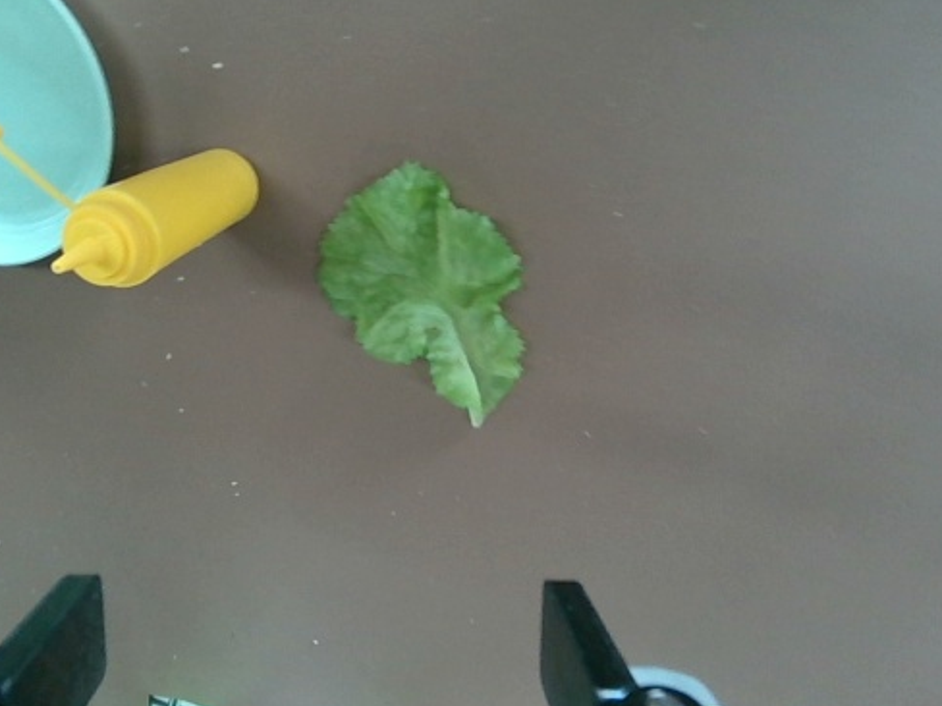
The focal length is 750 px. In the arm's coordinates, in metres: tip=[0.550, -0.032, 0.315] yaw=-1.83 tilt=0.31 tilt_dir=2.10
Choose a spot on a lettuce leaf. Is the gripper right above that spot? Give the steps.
Lettuce leaf: at (427, 286)
Going straight down, the gripper lands at: (469, 256)
Offset right in the image ≈ -0.026 m
Offset up in the image ≈ -0.020 m
Image right, in the arm's axes = (cos(yaw), sin(yaw)) = (cos(-1.83), sin(-1.83)) = (-0.256, -0.967)
Image up, in the arm's axes = (-sin(yaw), cos(yaw)) = (0.967, -0.256)
Move = offset right × image right + offset up × image up = -0.026 × (-0.256, -0.967) + (-0.020) × (0.967, -0.256) = (-0.013, 0.030) m
Target = tip + move = (0.550, -0.032) + (-0.013, 0.030) = (0.537, -0.002) m
Distance to move = √((-0.013)² + 0.030²) = 0.033 m
Lined up (within 0.02 m)? 0.033 ≥ 0.02, so no
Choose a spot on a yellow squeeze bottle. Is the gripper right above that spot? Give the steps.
Yellow squeeze bottle: at (157, 215)
Going straight down, the gripper lands at: (469, 256)
Offset right in the image ≈ -0.136 m
Offset up in the image ≈ 0.045 m
Image right, in the arm's axes = (cos(yaw), sin(yaw)) = (cos(-1.83), sin(-1.83)) = (-0.256, -0.967)
Image up, in the arm's axes = (-sin(yaw), cos(yaw)) = (0.967, -0.256)
Move = offset right × image right + offset up × image up = -0.136 × (-0.256, -0.967) + 0.045 × (0.967, -0.256) = (0.078, 0.120) m
Target = tip + move = (0.550, -0.032) + (0.078, 0.120) = (0.628, 0.088) m
Distance to move = √(0.078² + 0.120²) = 0.143 m
Lined up (within 0.02 m)? 0.143 ≥ 0.02, so no
